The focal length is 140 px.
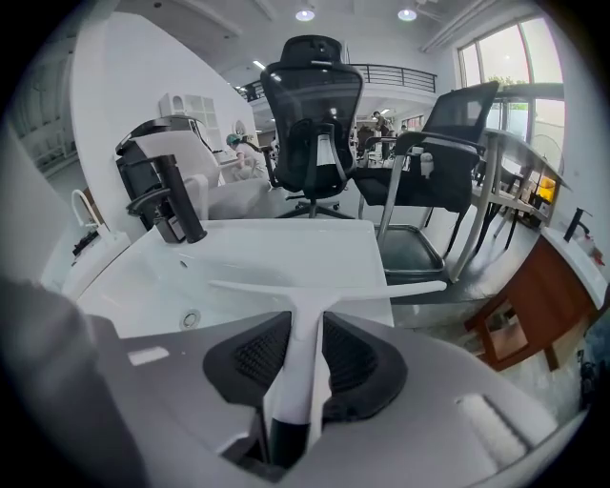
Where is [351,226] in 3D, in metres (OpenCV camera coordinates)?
(0.071, -0.025, 0.224)

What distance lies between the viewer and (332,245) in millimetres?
188

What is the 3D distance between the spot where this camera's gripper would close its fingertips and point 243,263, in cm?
11.6

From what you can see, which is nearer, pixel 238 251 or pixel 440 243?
pixel 238 251

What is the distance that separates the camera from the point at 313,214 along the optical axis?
1.018m

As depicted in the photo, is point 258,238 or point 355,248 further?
point 258,238

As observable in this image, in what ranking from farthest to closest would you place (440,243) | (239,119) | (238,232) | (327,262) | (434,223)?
(239,119)
(434,223)
(440,243)
(238,232)
(327,262)

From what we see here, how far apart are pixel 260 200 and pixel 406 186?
2.202ft

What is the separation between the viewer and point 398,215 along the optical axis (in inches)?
44.85

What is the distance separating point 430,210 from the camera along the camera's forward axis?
0.806m

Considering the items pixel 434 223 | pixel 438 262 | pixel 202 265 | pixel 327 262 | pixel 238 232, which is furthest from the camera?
pixel 434 223

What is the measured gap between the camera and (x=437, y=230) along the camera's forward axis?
3.013 ft

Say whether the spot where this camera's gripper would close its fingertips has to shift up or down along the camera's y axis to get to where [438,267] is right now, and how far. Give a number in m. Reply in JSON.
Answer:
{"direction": "down", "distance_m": 0.091}

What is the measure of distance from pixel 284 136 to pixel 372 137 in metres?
0.501

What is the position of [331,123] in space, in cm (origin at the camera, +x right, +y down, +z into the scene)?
(12.3, -60.2, 60.2)

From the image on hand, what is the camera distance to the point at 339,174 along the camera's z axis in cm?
72.1

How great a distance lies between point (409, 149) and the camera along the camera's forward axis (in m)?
0.328

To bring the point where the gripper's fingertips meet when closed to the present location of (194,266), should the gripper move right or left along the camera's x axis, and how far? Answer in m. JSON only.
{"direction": "left", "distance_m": 0.184}

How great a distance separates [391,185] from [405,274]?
1.535 feet

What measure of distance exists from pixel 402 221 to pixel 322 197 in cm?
74.9

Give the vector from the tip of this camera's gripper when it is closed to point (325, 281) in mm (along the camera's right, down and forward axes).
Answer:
(27, -10, 43)

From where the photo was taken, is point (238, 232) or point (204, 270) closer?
point (204, 270)

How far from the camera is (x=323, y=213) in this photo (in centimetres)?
107.3

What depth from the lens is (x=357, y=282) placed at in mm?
145

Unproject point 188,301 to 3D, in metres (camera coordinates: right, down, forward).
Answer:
(-0.248, 0.125, 0.236)

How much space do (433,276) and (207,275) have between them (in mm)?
914

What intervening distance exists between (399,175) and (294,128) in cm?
54.7
